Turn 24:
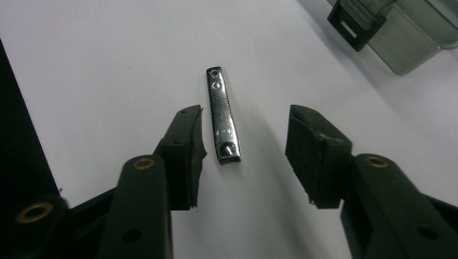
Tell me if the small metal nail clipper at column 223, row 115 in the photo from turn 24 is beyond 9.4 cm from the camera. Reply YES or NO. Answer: YES
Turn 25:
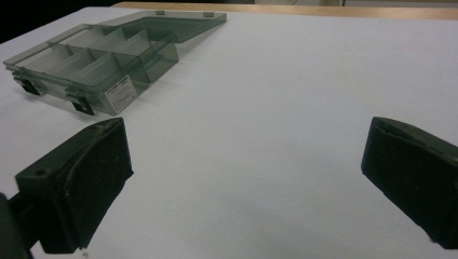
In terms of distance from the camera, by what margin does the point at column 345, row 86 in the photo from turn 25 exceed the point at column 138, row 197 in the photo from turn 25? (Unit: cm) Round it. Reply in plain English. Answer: Taking the point at column 138, row 197 in the photo from turn 25 as the reference, the point at column 345, row 86 in the photo from turn 25 is farther away by 5 cm.
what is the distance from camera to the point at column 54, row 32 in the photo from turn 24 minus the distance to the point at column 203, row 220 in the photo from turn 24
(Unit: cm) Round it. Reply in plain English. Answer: The depth offset of the point at column 54, row 32 in the photo from turn 24 relative to the point at column 203, row 220 in the photo from turn 24 is 4 cm.
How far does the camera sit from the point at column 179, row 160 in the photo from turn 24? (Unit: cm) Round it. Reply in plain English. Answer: From the lens, the point at column 179, row 160 in the photo from turn 24 is about 7 cm away.
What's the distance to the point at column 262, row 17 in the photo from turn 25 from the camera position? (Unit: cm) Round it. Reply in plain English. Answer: The point at column 262, row 17 in the photo from turn 25 sits 40 cm from the camera.
